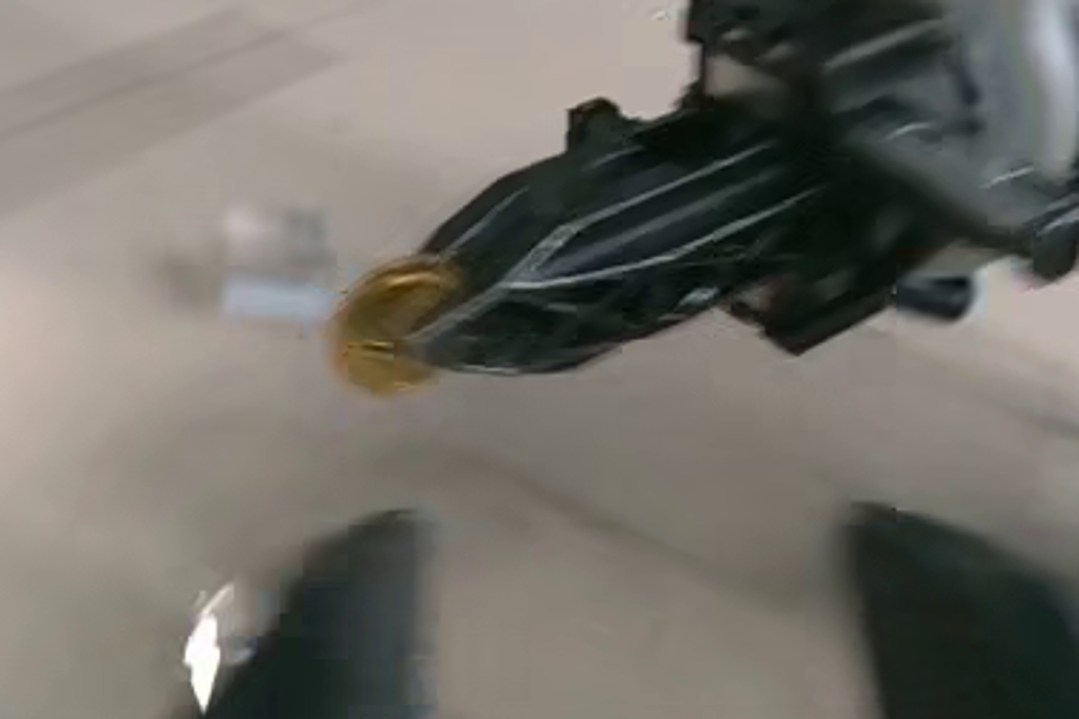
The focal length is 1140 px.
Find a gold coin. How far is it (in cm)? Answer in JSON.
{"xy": [381, 323], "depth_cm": 17.5}
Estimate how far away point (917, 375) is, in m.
0.383
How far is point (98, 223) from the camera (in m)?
0.321
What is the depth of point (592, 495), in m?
0.288
